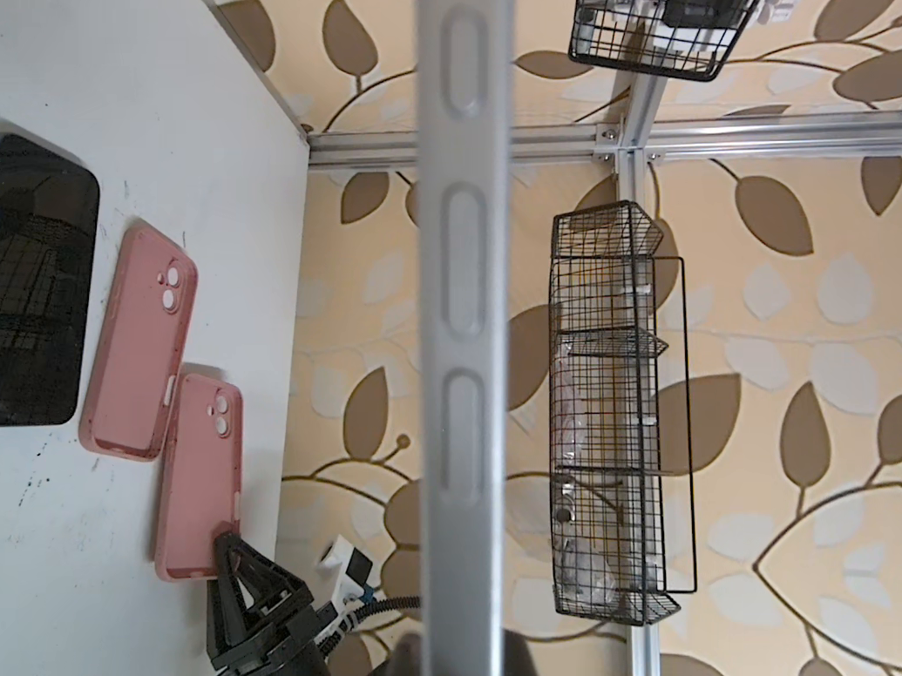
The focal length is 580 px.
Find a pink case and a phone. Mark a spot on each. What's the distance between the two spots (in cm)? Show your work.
Pink case: at (147, 312), depth ≈ 42.6 cm
Phone: at (37, 192), depth ≈ 32.7 cm
Gap across the image ≈ 5.9 cm
Depth gap = 42.6 − 32.7 = 9.9 cm
Total distance = √(gap across the image² + depth gap²) = √(5.9² + 9.9²) = 11.5 cm
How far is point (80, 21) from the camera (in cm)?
37.0
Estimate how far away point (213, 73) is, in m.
0.521
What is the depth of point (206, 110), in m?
0.509
